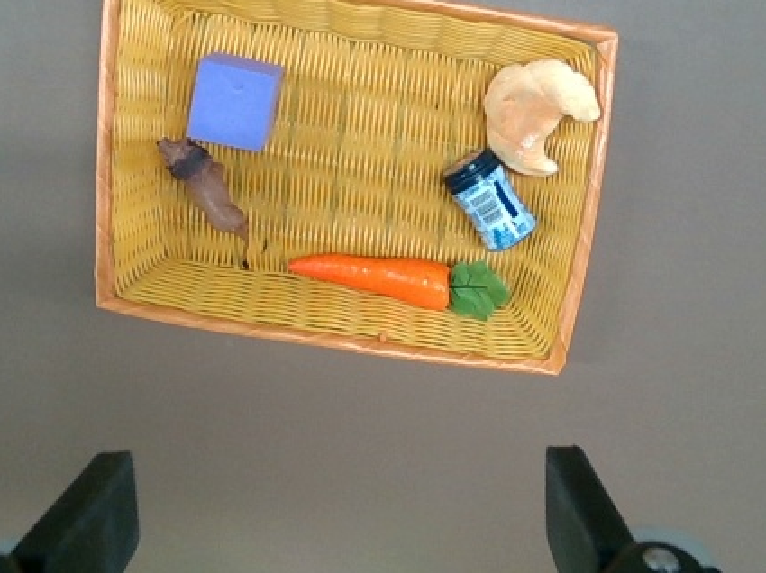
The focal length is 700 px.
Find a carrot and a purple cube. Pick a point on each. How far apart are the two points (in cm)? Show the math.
Carrot: pixel (471, 291), depth ≈ 58.5 cm
Purple cube: pixel (235, 89), depth ≈ 53.0 cm
Gap across the image ≈ 24.5 cm
Depth gap = 58.5 - 53.0 = 5.5 cm
Distance = √(gap across the image² + depth gap²) = √(24.5² + 5.5²) = 25.1 cm
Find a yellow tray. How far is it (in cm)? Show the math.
Location: (388, 71)
Edges: (98, 131), (597, 206)
Size in pixels = √((597 - 98)² + (206 - 131)²) = 505 px
Actual size ≈ 39.2 cm
Depth = focal length · actual size / size in pixels = 700 · 39.2 / 505 = 54.3 cm
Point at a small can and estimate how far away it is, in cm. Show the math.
Location: (480, 184)
Edges: (462, 158), (518, 242)
Size in pixels = √((518 - 462)² + (242 - 158)²) = 101 px
Actual size ≈ 8.2 cm
Depth = focal length · actual size / size in pixels = 700 · 8.2 / 101 = 56.8 cm
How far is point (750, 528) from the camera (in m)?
0.67
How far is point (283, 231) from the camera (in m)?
0.61
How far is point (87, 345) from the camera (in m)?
0.63
